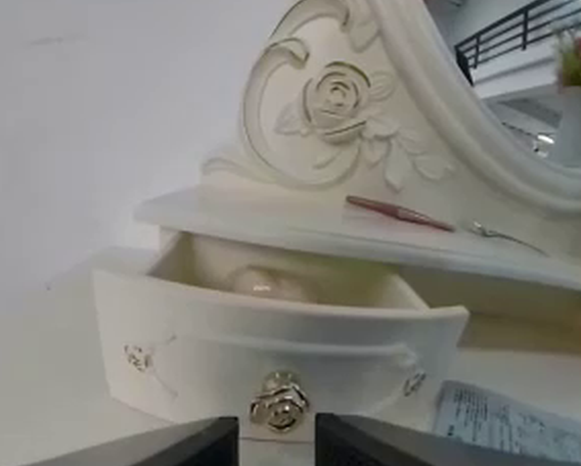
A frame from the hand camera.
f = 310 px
Operator: Estimate how far from the lens the drawer at pixel [242, 340] is.
[A] 4 cm
[B] 11 cm
[C] 7 cm
Robot: B
Operator: Is the gap between the camera and the point at [303, 381] smaller than 8 cm?
[A] No
[B] Yes
Robot: A
Operator: camera to the point at [326, 401] distance pls
[A] 12 cm
[B] 9 cm
Robot: A
Operator: Camera-to-point at [213, 142] range?
[A] 29 cm
[B] 61 cm
[C] 13 cm
[D] 129 cm
Robot: A
Operator: So which is further, the point at [170, 266] or the point at [260, 9]?
[A] the point at [170, 266]
[B] the point at [260, 9]
Robot: B
Operator: i need the depth for the point at [459, 377]
[A] 9 cm
[B] 6 cm
[C] 13 cm
[D] 20 cm
Robot: D
Operator: Camera distance of the point at [232, 246]?
[A] 19 cm
[B] 39 cm
[C] 82 cm
[D] 9 cm
Robot: A
